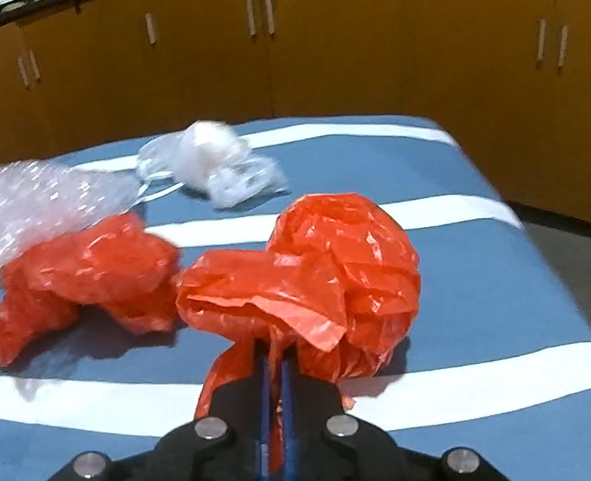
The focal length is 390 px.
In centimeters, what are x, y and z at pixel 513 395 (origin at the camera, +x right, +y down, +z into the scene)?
(10.4, 7.1, 15.2)

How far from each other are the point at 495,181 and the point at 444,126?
21.9 cm

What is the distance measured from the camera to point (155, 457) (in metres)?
0.064

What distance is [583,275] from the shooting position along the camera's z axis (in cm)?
86.2

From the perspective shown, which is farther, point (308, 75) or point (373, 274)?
point (308, 75)

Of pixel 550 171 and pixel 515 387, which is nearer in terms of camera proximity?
pixel 515 387

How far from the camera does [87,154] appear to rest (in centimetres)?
39.8

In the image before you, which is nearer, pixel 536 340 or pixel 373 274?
pixel 373 274

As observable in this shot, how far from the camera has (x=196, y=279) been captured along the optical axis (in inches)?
4.66

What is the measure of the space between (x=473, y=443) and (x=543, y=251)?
102.5 cm

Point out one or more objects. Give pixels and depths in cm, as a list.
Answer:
- white plastic bag [212,164]: 28.0 cm
- crumpled red plastic bag [327,278]: 12.1 cm
- blue striped table [498,298]: 19.7 cm

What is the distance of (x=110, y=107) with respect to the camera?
1.367 metres

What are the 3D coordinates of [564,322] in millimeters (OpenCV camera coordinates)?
(153, 44, 180)

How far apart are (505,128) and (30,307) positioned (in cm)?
106.4

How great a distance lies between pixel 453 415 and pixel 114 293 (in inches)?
6.60

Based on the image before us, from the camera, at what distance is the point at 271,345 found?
0.109 metres

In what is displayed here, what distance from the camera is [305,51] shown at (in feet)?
3.226

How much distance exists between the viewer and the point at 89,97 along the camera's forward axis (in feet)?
4.256
